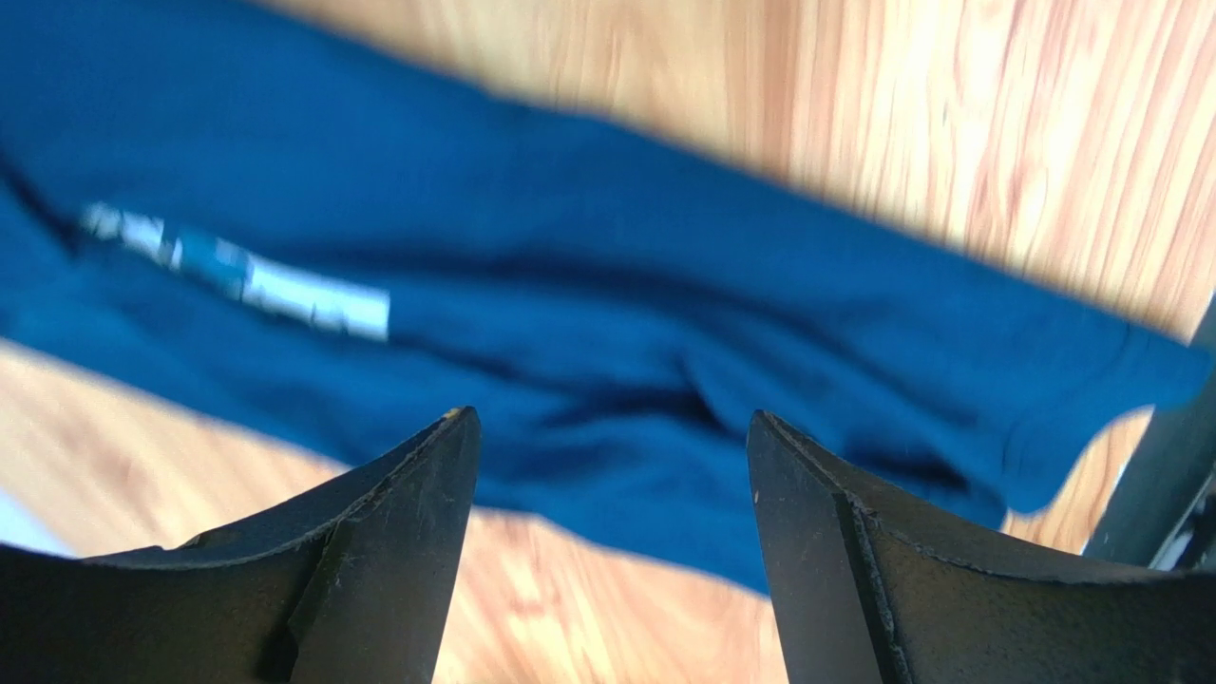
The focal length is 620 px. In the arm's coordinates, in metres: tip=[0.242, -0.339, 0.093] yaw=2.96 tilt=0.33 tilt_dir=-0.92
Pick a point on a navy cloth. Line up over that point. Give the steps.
Navy cloth: at (571, 314)
Where the gripper would land: (674, 261)
Gap right in the picture ≈ -0.038 m
Gap up in the picture ≈ -0.027 m
Picture right, in the arm's axes = (cos(yaw), sin(yaw)) = (cos(2.96), sin(2.96)) = (-0.984, 0.181)
Picture up, in the arm's axes = (-sin(yaw), cos(yaw)) = (-0.181, -0.984)
Move = gap right × picture right + gap up × picture up = -0.038 × (-0.984, 0.181) + (-0.027) × (-0.181, -0.984) = (0.042, 0.020) m
Goal = tip + move = (0.242, -0.339) + (0.042, 0.020) = (0.284, -0.319) m
Length of the move = √(0.042² + 0.020²) = 0.047 m
Lined up to begin with (within 0.02 m)? 0.047 ≥ 0.02, so no
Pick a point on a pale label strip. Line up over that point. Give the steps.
Pale label strip: at (242, 274)
Where the gripper would land: (674, 261)
Gap right in the picture ≈ -0.186 m
Gap up in the picture ≈ -0.030 m
Picture right, in the arm's axes = (cos(yaw), sin(yaw)) = (cos(2.96), sin(2.96)) = (-0.984, 0.181)
Picture up, in the arm's axes = (-sin(yaw), cos(yaw)) = (-0.181, -0.984)
Move = gap right × picture right + gap up × picture up = -0.186 × (-0.984, 0.181) + (-0.030) × (-0.181, -0.984) = (0.188, -0.004) m
Goal = tip + move = (0.242, -0.339) + (0.188, -0.004) = (0.430, -0.343) m
Length of the move = √(0.188² + (-0.004)²) = 0.188 m
Lined up to begin with (within 0.02 m)? 0.188 ≥ 0.02, so no
